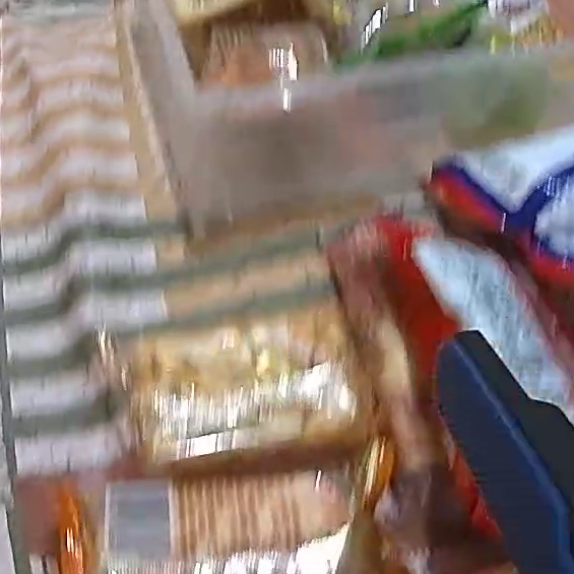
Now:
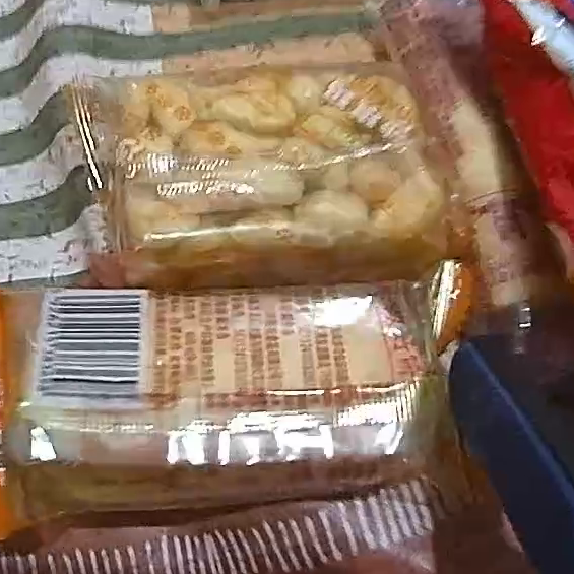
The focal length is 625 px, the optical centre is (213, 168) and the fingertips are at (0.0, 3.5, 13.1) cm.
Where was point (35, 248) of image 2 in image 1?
[83, 441]
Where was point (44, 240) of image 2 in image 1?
[90, 435]
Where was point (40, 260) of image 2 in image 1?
[88, 449]
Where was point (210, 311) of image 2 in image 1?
[212, 493]
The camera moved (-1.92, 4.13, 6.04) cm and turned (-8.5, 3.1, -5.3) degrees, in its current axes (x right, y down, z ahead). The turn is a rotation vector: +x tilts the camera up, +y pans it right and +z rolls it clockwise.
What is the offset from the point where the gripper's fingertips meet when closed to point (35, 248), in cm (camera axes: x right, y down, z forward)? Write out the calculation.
Same point in image 1: (83, 441)
Lens distortion: too large to triangulate
Depth by eye: about 15.4 cm
Right of the camera = (x - centre x) * depth / focal length = (35 - 213) * 15.4 / 625 = -4.4 cm
Down from the camera = (y - centre y) * depth / focal length = (248 - 168) * 15.4 / 625 = 2.0 cm
From the fingertips = (right, down, depth) - fingertips = (-4.4, 2.0, 15.4) - (0.0, 3.5, 13.1) = (-4.4, -1.5, 2.3) cm
If I closed now, would that point be between the fingertips? no
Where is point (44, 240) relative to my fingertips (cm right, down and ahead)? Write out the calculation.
Same point in image 1: (90, 435)
Lens distortion: too large to triangulate
Depth by eye: about 15.6 cm
Right of the camera = (x - centre x) * depth / focal length = (44 - 213) * 15.6 / 625 = -4.2 cm
Down from the camera = (y - centre y) * depth / focal length = (240 - 168) * 15.6 / 625 = 1.8 cm
From the fingertips = (right, down, depth) - fingertips = (-4.2, 1.8, 15.6) - (0.0, 3.5, 13.1) = (-4.2, -1.7, 2.5) cm
If I closed now, would that point be between the fingertips? no
